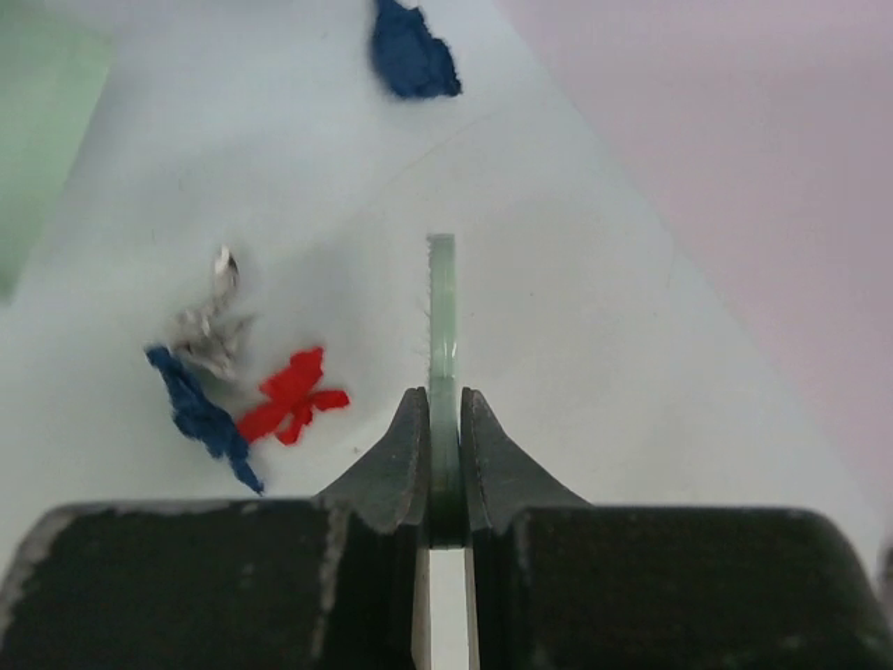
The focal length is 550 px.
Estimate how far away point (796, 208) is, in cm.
52.8
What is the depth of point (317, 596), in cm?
3.2
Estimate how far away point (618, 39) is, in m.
0.545
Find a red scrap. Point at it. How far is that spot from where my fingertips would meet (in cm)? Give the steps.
Where the fingertips would meet: at (448, 400), depth: about 14.9 cm
Red scrap: at (293, 401), depth: about 35.1 cm
Forward = object depth - fingertip depth = 35.1 - 14.9 = 20.2 cm
Right of the fingertips: about -10.1 cm
Down from the fingertips: about 2.3 cm
Distance = sqrt(forward^2 + right^2 + down^2) = sqrt(20.2^2 + (-10.1)^2 + 2.3^2) = 22.7 cm
